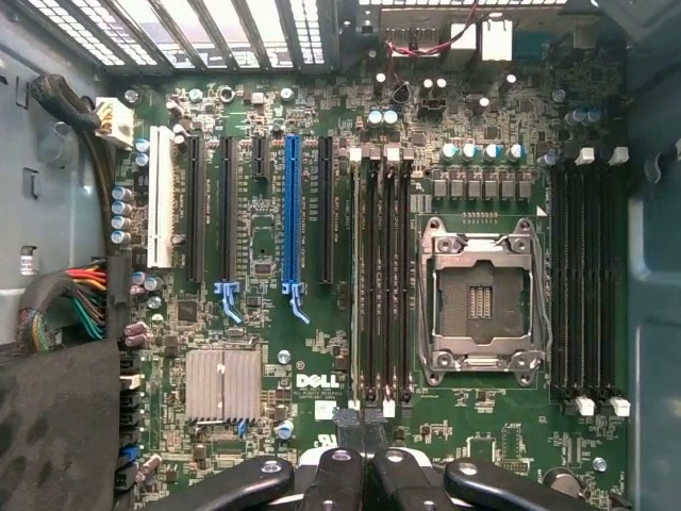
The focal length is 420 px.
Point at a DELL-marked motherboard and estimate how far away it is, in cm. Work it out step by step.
Location: (316, 379)
Endpoints: (133, 275), (624, 275)
Size in the image = 624 - 133 = 491 px
Physical size ~ 30.6 cm
Depth = focal length * physical size / size in the image = 420 * 30.6 / 491 = 26.2 cm
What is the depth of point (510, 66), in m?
0.264
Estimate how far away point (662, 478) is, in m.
0.232
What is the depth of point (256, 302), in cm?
26.3
